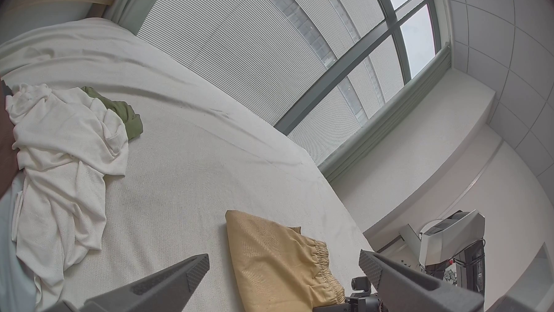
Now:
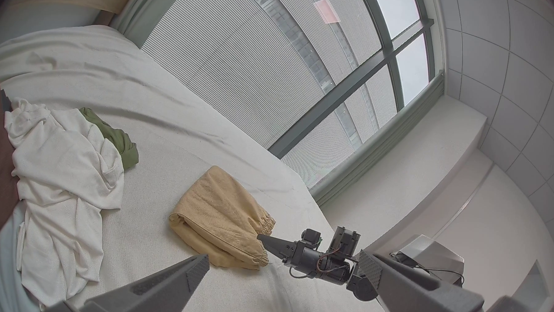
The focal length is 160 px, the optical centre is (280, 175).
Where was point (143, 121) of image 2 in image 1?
[146, 97]
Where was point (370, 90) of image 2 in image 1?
[374, 63]
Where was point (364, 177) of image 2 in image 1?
[373, 152]
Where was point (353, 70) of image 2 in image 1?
[355, 43]
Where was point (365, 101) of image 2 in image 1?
[369, 75]
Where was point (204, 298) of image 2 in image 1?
[216, 265]
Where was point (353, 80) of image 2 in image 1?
[355, 52]
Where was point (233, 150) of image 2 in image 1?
[239, 124]
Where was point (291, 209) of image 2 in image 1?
[301, 182]
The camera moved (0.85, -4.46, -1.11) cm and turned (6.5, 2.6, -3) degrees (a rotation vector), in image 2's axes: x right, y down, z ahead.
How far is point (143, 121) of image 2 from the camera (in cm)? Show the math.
Same point in image 1: (146, 97)
Lens distortion: too large to triangulate
Depth by eye ~ 34.1 cm
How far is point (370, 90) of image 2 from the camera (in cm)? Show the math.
Same point in image 1: (374, 63)
Lens distortion: too large to triangulate
Depth by eye ~ 137.7 cm
